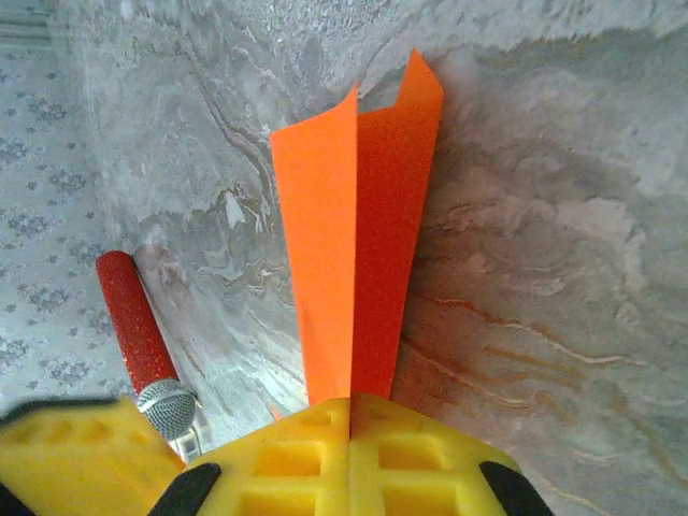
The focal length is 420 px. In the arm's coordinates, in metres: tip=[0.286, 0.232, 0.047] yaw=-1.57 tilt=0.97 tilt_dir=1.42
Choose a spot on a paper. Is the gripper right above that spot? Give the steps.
Paper: at (357, 311)
Spot straight below the gripper: (448, 368)
Offset right in the picture ≈ -0.018 m
Offset up in the picture ≈ 0.015 m
Picture right, in the arm's axes = (cos(yaw), sin(yaw)) = (cos(-1.57), sin(-1.57)) = (0.001, -1.000)
Picture up, in the arm's axes = (-sin(yaw), cos(yaw)) = (1.000, 0.001)
Move = offset right · picture right + offset up · picture up = -0.018 · (0.001, -1.000) + 0.015 · (1.000, 0.001) = (0.015, 0.018) m
Target = tip + move = (0.286, 0.232) + (0.015, 0.018) = (0.301, 0.250) m
Length of the move = √(0.015² + 0.018²) = 0.023 m
Lined up (within 0.02 m)? 0.023 ≥ 0.02, so no
